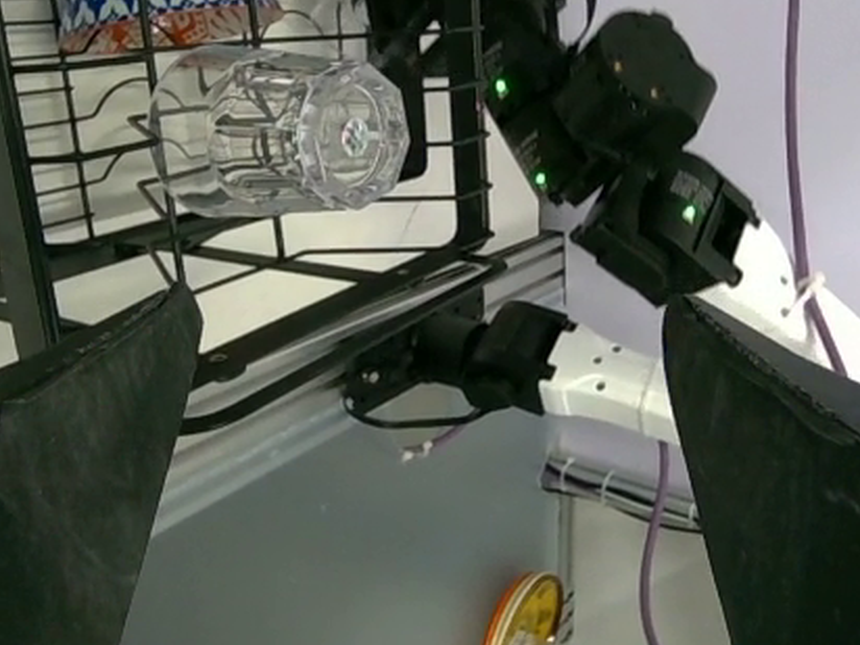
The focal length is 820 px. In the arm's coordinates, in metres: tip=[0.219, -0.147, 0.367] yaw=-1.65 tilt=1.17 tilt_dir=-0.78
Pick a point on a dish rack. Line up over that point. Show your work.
Dish rack: pixel (11, 241)
Going straight down, the gripper lands: left of the image
Error right in the image ≈ -0.011 m (as if seen from straight overhead; perspective puts the point's pixel right of the landing spot)
Error up in the image ≈ 0.002 m
Image right, in the arm's axes = (cos(yaw), sin(yaw)) = (cos(-1.65), sin(-1.65)) = (-0.079, -0.997)
Image up, in the arm's axes = (-sin(yaw), cos(yaw)) = (0.997, -0.079)
Move = error right × image right + error up × image up = -0.011 × (-0.079, -0.997) + 0.002 × (0.997, -0.079) = (0.003, 0.011) m
Target = tip + move = (0.219, -0.147) + (0.003, 0.011) = (0.222, -0.136) m
Length of the move = √(0.003² + 0.011²) = 0.011 m
Lined up already (within 0.02 m)? 0.011 < 0.02, so yes
